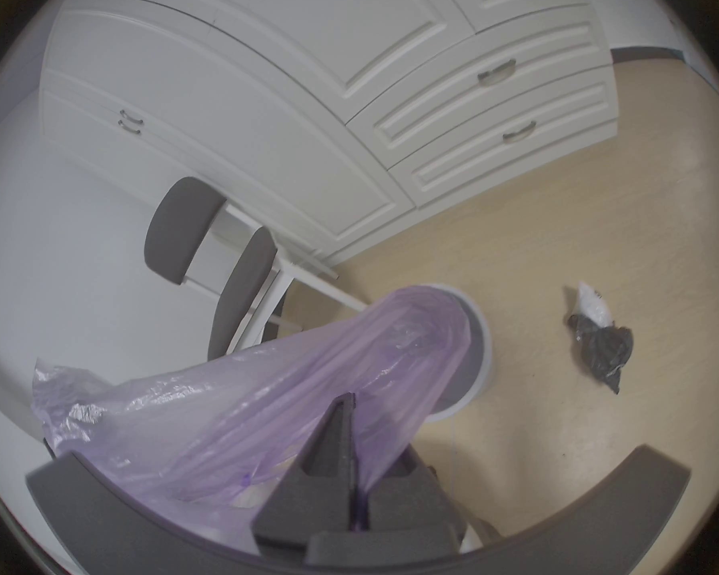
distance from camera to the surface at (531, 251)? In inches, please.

17.6 inches

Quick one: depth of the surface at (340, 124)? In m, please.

0.460 meters

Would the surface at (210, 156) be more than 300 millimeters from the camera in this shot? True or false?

True

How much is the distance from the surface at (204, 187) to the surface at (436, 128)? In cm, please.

74.8 centimeters

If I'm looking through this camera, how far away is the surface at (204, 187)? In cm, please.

56.2 centimeters

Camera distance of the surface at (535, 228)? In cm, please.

45.6 centimeters

